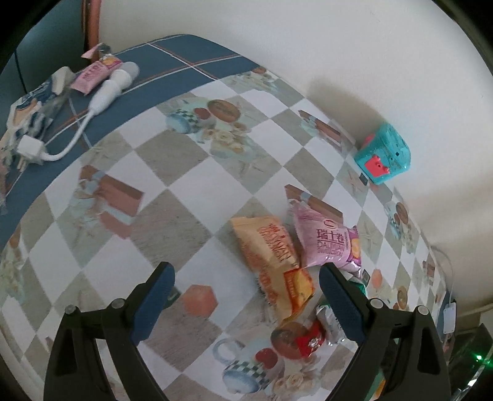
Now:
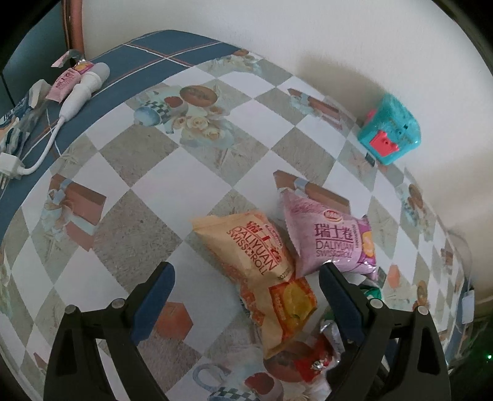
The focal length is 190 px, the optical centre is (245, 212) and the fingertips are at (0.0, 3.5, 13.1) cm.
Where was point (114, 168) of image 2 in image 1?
[151, 168]
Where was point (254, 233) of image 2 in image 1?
[275, 232]
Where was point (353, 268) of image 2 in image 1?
[343, 265]
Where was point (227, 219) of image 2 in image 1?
[254, 220]
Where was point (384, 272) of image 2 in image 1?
[368, 274]
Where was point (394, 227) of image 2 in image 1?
[380, 238]
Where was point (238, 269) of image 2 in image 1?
[262, 258]
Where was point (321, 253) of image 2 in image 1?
[321, 251]
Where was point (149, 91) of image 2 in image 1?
[179, 99]
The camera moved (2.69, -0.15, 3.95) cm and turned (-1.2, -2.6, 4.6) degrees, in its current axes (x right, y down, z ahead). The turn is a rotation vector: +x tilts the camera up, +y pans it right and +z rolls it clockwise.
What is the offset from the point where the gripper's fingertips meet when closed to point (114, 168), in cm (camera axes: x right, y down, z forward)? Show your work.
Same point in image 1: (151, 168)
Lens distortion: too large to triangulate
Depth ≈ 14.2 cm
Right of the camera ≈ -12.2 cm
Down from the camera ≈ -4.0 cm
Offset = (right, down, depth) − fingertips = (-12.2, -4.0, 14.2) − (0.0, 3.5, 13.1) = (-12.2, -7.5, 1.1) cm
Would the fingertips close on that exact spot? no
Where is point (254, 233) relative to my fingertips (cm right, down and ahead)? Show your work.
Same point in image 1: (275, 232)
Lens distortion: small
With the camera's turn undone = (275, 232) rotated by (1.2, 2.6, -4.6) degrees = (285, 225)
Shift in x = 285 − 254 = 31 px
Pixels from centre = 285 − 245 = 40 px
Depth = (focal length × move right − pixels from centre × move ahead) / shift = (190 × 2.69 − 40 × 3.95) / 31 = (511.1 − 158) / 31 = 353.1 / 31 = 11.4 cm
Right of the camera = (x − centre x) × depth / focal length = (254 − 245) × 11.4 / 190 = 0.5 cm
Down from the camera = (y − centre y) × depth / focal length = (233 − 212) × 11.4 / 190 = 1.3 cm
Offset = (right, down, depth) − fingertips = (0.5, 1.3, 11.4) − (0.0, 3.5, 13.1) = (0.5, -2.2, -1.7) cm
Would the fingertips close on that exact spot? no
